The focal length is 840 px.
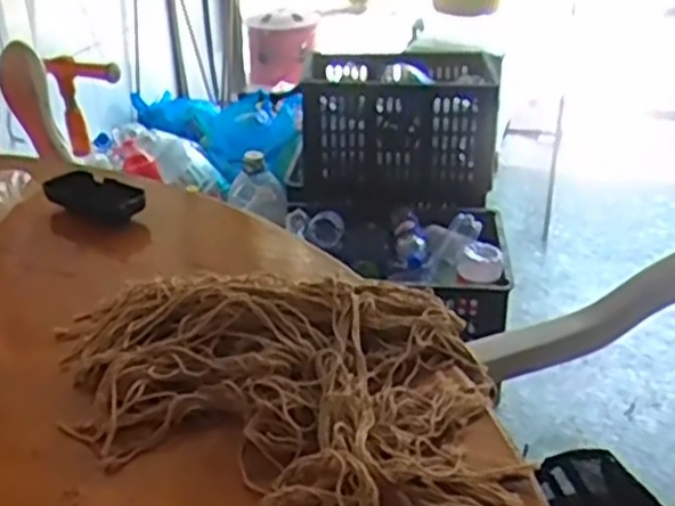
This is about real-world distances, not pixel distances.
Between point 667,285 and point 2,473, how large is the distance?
67.8 centimetres

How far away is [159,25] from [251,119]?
60.5cm

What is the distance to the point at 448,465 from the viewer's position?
1.683 feet

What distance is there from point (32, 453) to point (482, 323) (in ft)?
3.939

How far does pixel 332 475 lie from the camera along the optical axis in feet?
1.597

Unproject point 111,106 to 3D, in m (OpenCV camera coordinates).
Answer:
(-0.694, -0.450, 2.587)

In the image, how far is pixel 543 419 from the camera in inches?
66.55

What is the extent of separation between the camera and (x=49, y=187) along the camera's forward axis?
33.12 inches

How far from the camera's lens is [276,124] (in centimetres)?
221.4

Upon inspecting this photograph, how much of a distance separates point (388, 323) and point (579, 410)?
1.183 meters

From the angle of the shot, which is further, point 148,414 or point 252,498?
point 148,414

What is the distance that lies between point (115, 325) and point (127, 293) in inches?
2.01

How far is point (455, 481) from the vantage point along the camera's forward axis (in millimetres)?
503

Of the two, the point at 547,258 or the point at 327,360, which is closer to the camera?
the point at 327,360

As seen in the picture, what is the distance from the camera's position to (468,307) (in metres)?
1.626

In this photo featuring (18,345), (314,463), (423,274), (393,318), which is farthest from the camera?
(423,274)

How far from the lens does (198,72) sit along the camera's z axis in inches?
111.01

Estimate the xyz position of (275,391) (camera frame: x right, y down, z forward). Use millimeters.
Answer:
(-41, 92, 556)

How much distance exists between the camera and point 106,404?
0.555 metres

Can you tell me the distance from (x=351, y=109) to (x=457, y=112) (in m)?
0.228

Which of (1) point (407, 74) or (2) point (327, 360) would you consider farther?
(1) point (407, 74)

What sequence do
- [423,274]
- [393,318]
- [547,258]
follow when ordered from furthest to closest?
1. [547,258]
2. [423,274]
3. [393,318]

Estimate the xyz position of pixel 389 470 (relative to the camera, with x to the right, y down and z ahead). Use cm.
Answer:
(3.0, 12.7, 48.9)
